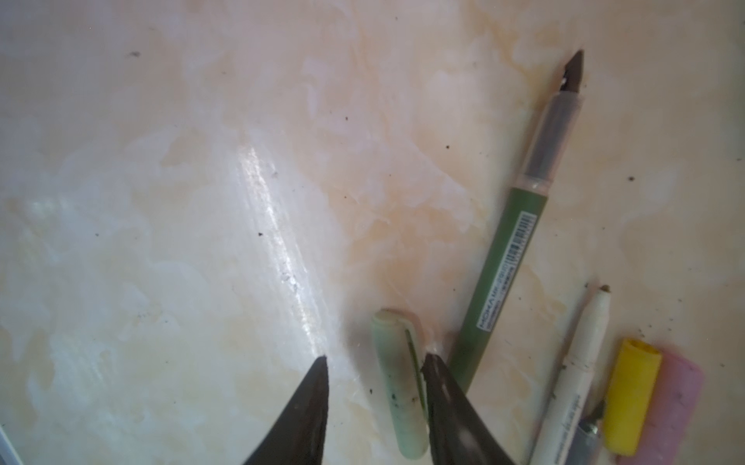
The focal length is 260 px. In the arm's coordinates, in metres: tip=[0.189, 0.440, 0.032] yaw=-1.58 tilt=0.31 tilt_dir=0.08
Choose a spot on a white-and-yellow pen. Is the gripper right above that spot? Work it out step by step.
White-and-yellow pen: pixel (580, 353)
Going straight down, the gripper lands at: (374, 351)
Gap right in the image ~ 0.079 m
Gap up in the image ~ 0.002 m
Image right, in the arm's axes = (cos(yaw), sin(yaw)) = (cos(-1.58), sin(-1.58)) = (-0.009, -1.000)
Image up, in the arm's axes = (-sin(yaw), cos(yaw)) = (1.000, -0.009)
Move = gap right * image right + gap up * image up = 0.079 * (-0.009, -1.000) + 0.002 * (1.000, -0.009) = (0.001, -0.079) m
Goal = tip + move = (0.189, 0.440) + (0.001, -0.079) = (0.190, 0.361) m
Length of the move = sqrt(0.001**2 + (-0.079)**2) = 0.079 m
Lined up (within 0.02 m)? 0.079 >= 0.02, so no
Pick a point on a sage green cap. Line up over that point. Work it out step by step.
Sage green cap: pixel (397, 374)
Going straight down, the gripper lands at: (374, 351)
Gap right in the image ~ 0.009 m
Gap up in the image ~ -0.007 m
Image right, in the arm's axes = (cos(yaw), sin(yaw)) = (cos(-1.58), sin(-1.58)) = (-0.009, -1.000)
Image up, in the arm's axes = (-sin(yaw), cos(yaw)) = (1.000, -0.009)
Move = gap right * image right + gap up * image up = 0.009 * (-0.009, -1.000) + (-0.007) * (1.000, -0.009) = (-0.007, -0.009) m
Goal = tip + move = (0.189, 0.440) + (-0.007, -0.009) = (0.182, 0.431) m
Length of the move = sqrt((-0.007)**2 + (-0.009)**2) = 0.011 m
Lined up already (within 0.02 m)? 0.011 < 0.02, so yes
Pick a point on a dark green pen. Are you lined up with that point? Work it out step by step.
Dark green pen: pixel (512, 241)
Going straight down, the gripper lands at: (374, 351)
Gap right in the image ~ 0.048 m
Gap up in the image ~ 0.044 m
Image right, in the arm's axes = (cos(yaw), sin(yaw)) = (cos(-1.58), sin(-1.58)) = (-0.009, -1.000)
Image up, in the arm's axes = (-sin(yaw), cos(yaw)) = (1.000, -0.009)
Move = gap right * image right + gap up * image up = 0.048 * (-0.009, -1.000) + 0.044 * (1.000, -0.009) = (0.044, -0.048) m
Goal = tip + move = (0.189, 0.440) + (0.044, -0.048) = (0.233, 0.392) m
Length of the move = sqrt(0.044**2 + (-0.048)**2) = 0.065 m
Lined up (within 0.02 m)? 0.065 >= 0.02, so no
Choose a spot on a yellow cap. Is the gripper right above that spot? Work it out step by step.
Yellow cap: pixel (629, 394)
Going straight down, the gripper lands at: (374, 351)
Gap right in the image ~ 0.098 m
Gap up in the image ~ -0.014 m
Image right, in the arm's axes = (cos(yaw), sin(yaw)) = (cos(-1.58), sin(-1.58)) = (-0.009, -1.000)
Image up, in the arm's axes = (-sin(yaw), cos(yaw)) = (1.000, -0.009)
Move = gap right * image right + gap up * image up = 0.098 * (-0.009, -1.000) + (-0.014) * (1.000, -0.009) = (-0.015, -0.098) m
Goal = tip + move = (0.189, 0.440) + (-0.015, -0.098) = (0.174, 0.342) m
Length of the move = sqrt((-0.015)**2 + (-0.098)**2) = 0.099 m
Lined up (within 0.02 m)? 0.099 >= 0.02, so no
